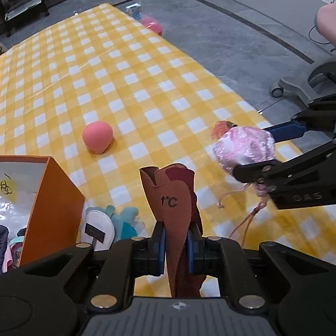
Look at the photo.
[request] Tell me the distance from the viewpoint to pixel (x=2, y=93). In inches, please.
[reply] About 22.6 in
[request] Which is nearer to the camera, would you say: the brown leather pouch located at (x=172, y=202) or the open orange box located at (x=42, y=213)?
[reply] The brown leather pouch
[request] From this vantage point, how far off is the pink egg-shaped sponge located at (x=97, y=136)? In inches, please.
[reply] About 15.9 in
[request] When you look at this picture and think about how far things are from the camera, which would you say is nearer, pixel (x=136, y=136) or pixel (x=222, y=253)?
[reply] Pixel (x=222, y=253)
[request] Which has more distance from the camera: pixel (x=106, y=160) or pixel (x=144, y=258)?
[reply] Pixel (x=106, y=160)
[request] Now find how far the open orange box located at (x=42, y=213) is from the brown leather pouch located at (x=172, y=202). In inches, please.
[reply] About 7.7 in
